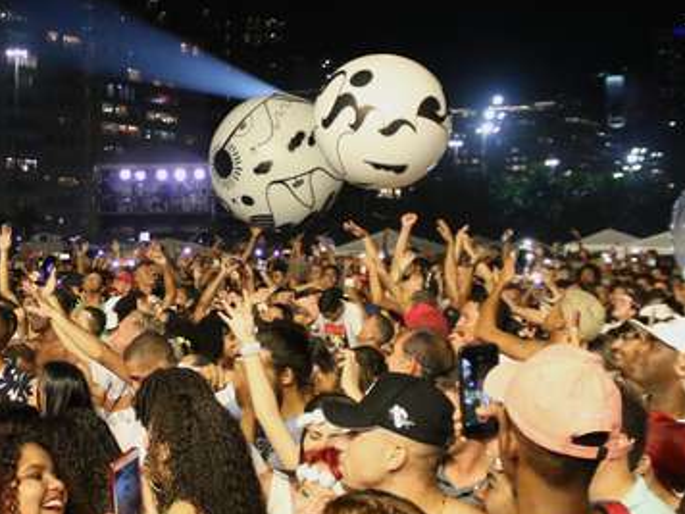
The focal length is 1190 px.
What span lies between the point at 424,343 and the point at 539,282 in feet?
39.4

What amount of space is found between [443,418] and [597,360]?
2.13ft

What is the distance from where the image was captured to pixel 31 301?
8914 millimetres

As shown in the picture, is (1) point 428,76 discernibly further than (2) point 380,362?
Yes

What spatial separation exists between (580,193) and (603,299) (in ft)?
208

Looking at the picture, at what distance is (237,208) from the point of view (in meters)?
13.4

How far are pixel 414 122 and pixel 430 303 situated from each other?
1974 millimetres

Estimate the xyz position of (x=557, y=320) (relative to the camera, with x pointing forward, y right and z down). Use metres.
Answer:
(9.93, 1.72, 0.51)

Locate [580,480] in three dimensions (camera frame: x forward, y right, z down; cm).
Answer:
(363, 69, 65)

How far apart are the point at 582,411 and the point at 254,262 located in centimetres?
1743

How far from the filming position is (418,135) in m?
11.6

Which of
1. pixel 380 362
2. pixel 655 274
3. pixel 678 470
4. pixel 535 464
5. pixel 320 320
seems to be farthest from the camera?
pixel 655 274

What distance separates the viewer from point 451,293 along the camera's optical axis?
38.6 ft

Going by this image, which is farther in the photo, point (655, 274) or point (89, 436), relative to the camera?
point (655, 274)

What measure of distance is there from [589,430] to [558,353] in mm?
286

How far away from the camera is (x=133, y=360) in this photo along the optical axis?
21.2 ft

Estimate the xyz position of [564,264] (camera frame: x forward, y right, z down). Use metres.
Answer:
(23.61, 4.25, 0.13)

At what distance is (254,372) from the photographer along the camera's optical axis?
557 centimetres

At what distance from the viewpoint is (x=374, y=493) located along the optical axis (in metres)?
3.43

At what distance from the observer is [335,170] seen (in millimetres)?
12187

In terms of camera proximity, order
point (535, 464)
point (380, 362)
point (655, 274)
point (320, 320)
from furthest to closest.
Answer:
point (655, 274)
point (320, 320)
point (380, 362)
point (535, 464)

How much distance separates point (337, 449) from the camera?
189 inches

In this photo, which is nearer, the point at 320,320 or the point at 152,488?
the point at 152,488
